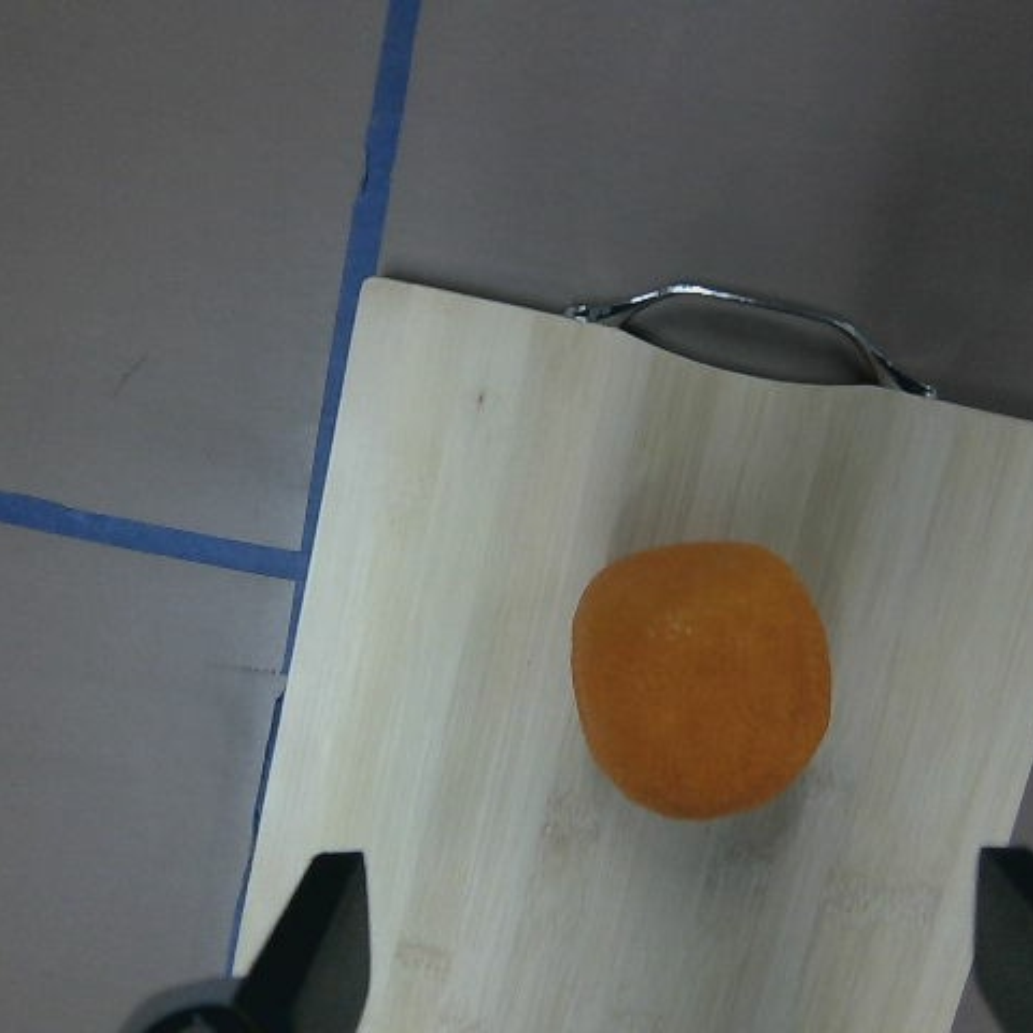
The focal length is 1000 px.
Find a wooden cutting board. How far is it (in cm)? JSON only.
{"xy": [519, 446], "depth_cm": 28.4}
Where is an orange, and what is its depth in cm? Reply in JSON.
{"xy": [700, 668], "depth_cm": 23.4}
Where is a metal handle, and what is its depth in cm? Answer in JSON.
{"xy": [614, 313], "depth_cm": 28.5}
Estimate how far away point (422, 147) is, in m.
0.280
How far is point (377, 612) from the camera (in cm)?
29.3
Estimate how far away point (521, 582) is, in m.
0.290
